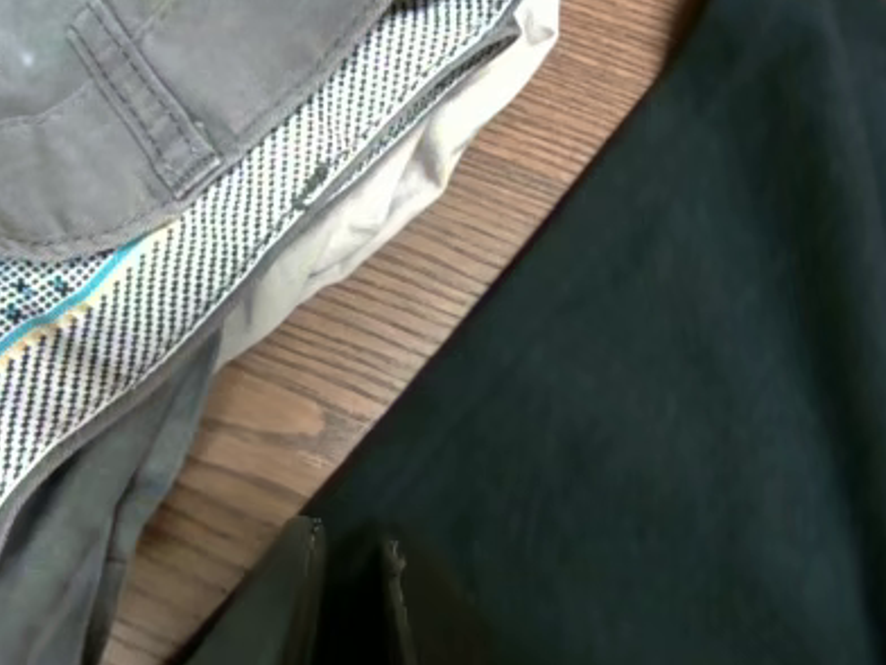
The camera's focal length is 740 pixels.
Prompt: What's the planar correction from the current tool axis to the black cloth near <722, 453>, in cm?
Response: The gripper should go 10.3 centimeters right and 5.7 centimeters down.

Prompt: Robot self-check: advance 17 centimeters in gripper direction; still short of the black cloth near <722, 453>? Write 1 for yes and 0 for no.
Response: 0

